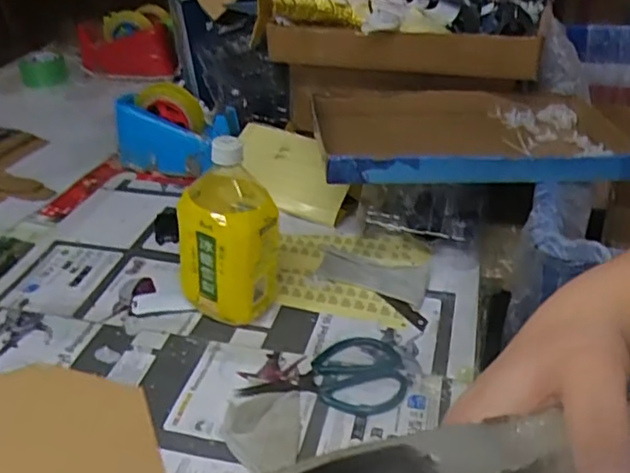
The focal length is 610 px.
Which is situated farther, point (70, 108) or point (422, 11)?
point (70, 108)

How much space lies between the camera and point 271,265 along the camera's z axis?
65.5 cm

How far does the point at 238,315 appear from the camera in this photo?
65.8 cm

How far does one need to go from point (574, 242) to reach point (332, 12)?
446mm

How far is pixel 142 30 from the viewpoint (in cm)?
133.7

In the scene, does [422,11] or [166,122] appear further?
[166,122]

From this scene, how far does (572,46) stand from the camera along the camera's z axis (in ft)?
3.873

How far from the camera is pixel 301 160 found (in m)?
0.891

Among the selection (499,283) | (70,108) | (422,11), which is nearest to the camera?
(499,283)

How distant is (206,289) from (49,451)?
432mm

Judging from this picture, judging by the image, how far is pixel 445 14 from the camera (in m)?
0.814

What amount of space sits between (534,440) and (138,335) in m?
0.540

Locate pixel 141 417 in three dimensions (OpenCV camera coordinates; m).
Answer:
(-0.062, 0.064, 0.219)

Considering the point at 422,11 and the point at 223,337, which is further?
the point at 422,11

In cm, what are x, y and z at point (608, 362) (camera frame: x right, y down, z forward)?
(10.4, 4.5, 21.8)

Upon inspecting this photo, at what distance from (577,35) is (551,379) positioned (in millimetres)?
1116

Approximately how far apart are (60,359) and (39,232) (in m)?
0.271

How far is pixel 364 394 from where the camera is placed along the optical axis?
58.4 cm

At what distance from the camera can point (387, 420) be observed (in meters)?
0.556

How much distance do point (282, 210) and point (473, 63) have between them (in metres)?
0.316

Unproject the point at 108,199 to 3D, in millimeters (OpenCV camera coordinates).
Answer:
(-310, -56, 923)

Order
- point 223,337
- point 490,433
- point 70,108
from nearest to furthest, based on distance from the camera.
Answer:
point 490,433 < point 223,337 < point 70,108

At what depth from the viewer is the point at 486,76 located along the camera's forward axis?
80.5 cm
